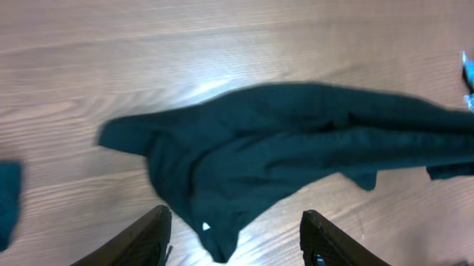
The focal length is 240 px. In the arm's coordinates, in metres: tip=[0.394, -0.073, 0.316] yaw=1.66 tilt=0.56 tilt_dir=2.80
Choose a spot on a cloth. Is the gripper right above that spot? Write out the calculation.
Cloth: at (10, 169)
Where the gripper would land: (188, 161)
Error right in the picture ≈ -0.244 m
Error up in the picture ≈ -0.010 m
Picture right, in the arm's axes = (cos(yaw), sin(yaw)) = (cos(1.66), sin(1.66)) = (-0.089, 0.996)
Picture up, in the arm's axes = (-sin(yaw), cos(yaw)) = (-0.996, -0.089)
Move = error right × picture right + error up × picture up = -0.244 × (-0.089, 0.996) + (-0.010) × (-0.996, -0.089) = (0.032, -0.242) m
New position = tip + move = (0.394, -0.073) + (0.032, -0.242) = (0.426, -0.315) m
Distance to move = √(0.032² + (-0.242)²) = 0.244 m
Lined up (within 0.02 m)? 0.244 ≥ 0.02, so no
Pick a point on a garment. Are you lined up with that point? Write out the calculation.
Garment: at (235, 148)
Where the gripper would land: (188, 161)
Error right in the picture ≈ 0.079 m
Error up in the picture ≈ 0.021 m
Picture right, in the arm's axes = (cos(yaw), sin(yaw)) = (cos(1.66), sin(1.66)) = (-0.089, 0.996)
Picture up, in the arm's axes = (-sin(yaw), cos(yaw)) = (-0.996, -0.089)
Move = error right × picture right + error up × picture up = 0.079 × (-0.089, 0.996) + 0.021 × (-0.996, -0.089) = (-0.028, 0.077) m
New position = tip + move = (0.394, -0.073) + (-0.028, 0.077) = (0.366, 0.004) m
Distance to move = √((-0.028)² + 0.077²) = 0.082 m
Lined up (within 0.02 m)? 0.082 ≥ 0.02, so no
